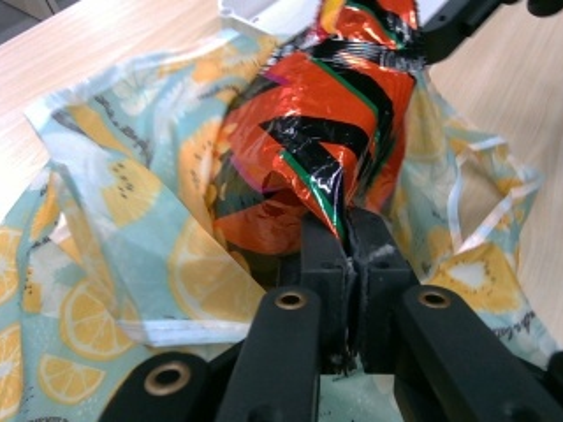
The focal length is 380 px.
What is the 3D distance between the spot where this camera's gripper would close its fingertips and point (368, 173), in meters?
0.023

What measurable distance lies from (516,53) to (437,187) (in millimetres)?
270

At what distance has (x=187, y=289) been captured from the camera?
12.7 cm

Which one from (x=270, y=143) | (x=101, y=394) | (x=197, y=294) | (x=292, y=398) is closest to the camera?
(x=292, y=398)

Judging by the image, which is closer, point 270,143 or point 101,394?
point 270,143

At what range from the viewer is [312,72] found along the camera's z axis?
11.7cm

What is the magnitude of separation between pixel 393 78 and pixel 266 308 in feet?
0.286

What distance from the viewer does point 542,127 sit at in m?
0.363

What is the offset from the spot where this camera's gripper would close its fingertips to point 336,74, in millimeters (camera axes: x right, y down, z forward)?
(0, -50, 4)

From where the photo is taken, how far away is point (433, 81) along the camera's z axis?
0.401m

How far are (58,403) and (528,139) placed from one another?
0.425 metres

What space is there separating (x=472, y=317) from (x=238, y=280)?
0.084m

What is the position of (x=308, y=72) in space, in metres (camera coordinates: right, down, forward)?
(0.009, -0.043, 0.117)

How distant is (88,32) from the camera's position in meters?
0.446

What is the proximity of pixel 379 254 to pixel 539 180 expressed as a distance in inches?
12.58

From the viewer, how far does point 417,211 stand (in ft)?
0.930

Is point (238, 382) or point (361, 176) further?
point (361, 176)

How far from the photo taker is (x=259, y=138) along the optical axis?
0.112 m

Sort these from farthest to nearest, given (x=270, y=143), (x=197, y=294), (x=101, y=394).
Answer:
(x=101, y=394)
(x=197, y=294)
(x=270, y=143)

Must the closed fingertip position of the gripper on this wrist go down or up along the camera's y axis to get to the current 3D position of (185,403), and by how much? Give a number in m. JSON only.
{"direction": "down", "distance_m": 0.019}

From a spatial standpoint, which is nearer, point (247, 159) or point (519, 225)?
point (247, 159)

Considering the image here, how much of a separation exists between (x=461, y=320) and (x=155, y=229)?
9.7 centimetres

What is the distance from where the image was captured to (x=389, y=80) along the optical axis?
119mm

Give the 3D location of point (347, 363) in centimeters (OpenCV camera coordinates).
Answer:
(1.4, 3.3, 8.1)

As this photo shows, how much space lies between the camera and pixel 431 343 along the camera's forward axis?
59 mm

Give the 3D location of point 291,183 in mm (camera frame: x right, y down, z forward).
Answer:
(3, -7, 96)

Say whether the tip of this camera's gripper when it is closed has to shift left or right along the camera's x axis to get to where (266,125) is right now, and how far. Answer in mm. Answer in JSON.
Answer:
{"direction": "left", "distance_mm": 22}
